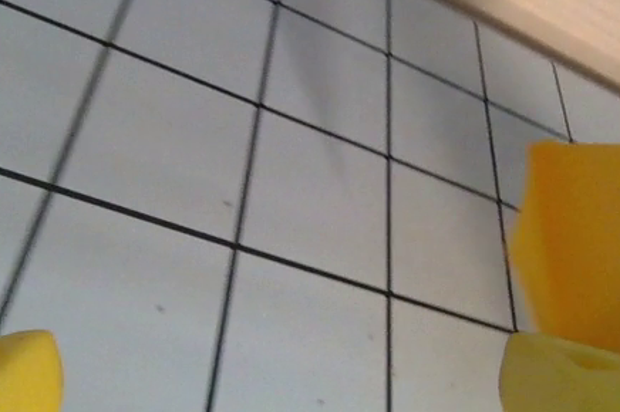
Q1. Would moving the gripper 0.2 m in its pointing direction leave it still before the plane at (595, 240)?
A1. No

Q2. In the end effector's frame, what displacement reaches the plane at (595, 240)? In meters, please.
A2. Right 0.144 m / down 0.074 m / forward 0.142 m

